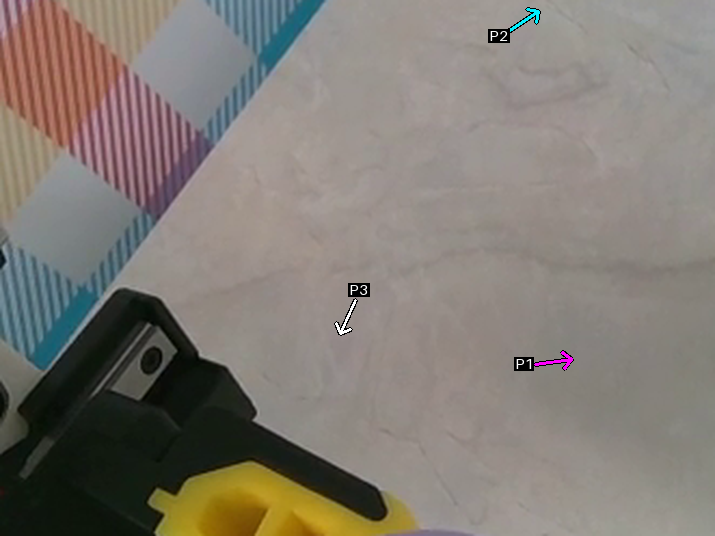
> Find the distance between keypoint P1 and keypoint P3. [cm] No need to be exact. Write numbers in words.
sixteen centimetres
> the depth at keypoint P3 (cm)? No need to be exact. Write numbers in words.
fifty-two centimetres
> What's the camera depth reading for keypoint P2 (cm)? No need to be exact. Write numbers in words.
fifty-seven centimetres
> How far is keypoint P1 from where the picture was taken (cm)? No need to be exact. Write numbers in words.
forty-one centimetres
